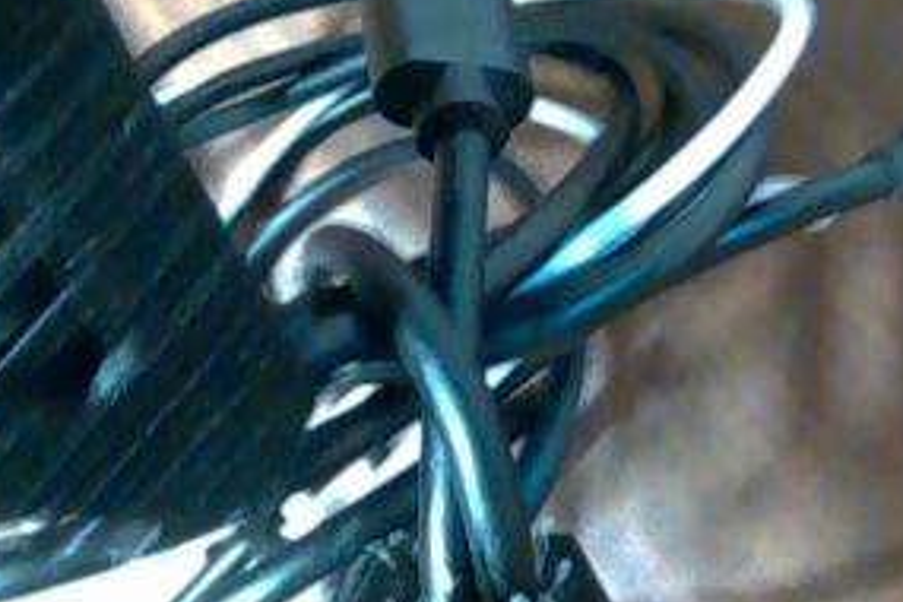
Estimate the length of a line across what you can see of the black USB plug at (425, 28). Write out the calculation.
True span: about 1.7 cm
Edges: (367, 37), (511, 15)
Span in pixels = sqrt((511 - 367)^2 + (37 - 15)^2) = 146 px
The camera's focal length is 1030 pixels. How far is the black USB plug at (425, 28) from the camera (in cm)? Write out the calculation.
Depth = focal length * true span / span in pixels = 1030 * 1.7 / 146 = 12.0 cm
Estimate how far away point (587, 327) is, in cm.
11.8
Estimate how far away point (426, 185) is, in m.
0.172
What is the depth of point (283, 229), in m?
0.173
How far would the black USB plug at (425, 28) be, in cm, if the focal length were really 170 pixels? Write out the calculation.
Depth = focal length * true span / span in pixels = 170 * 1.7 / 146 = 2.0 cm
